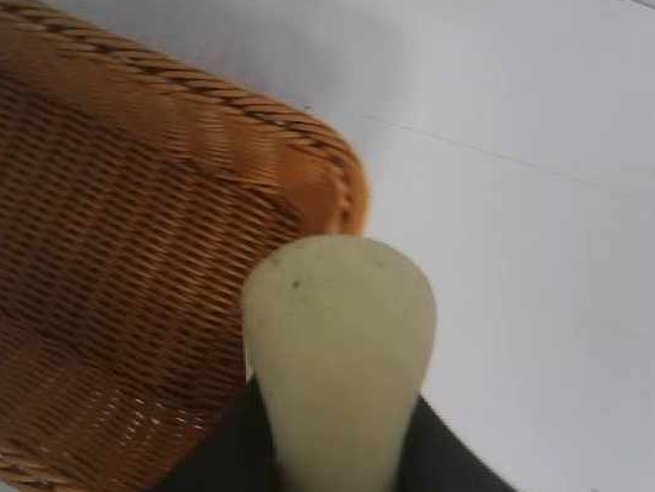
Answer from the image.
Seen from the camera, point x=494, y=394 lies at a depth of 34.1 cm.
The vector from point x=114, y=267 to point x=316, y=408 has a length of 29.0 cm.
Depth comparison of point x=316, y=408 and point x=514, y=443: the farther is point x=514, y=443.
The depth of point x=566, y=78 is 35.8 cm.
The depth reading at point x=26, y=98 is 37.3 cm.
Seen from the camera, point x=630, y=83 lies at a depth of 35.6 cm.
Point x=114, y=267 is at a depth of 35.7 cm.
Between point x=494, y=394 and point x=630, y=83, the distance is 18.9 cm.
